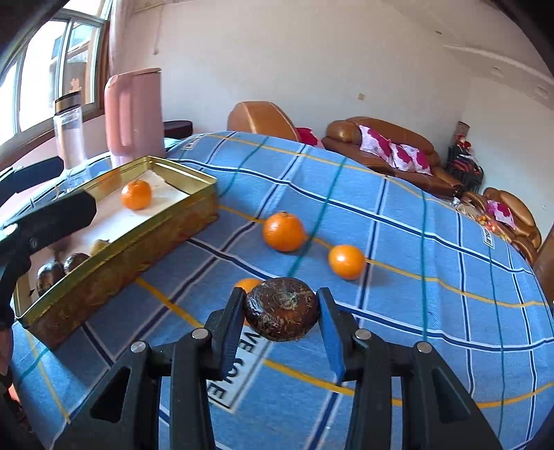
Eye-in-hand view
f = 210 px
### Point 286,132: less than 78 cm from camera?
No

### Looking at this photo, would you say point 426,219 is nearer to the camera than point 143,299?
No

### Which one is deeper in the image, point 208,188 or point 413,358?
Point 208,188 is further away.

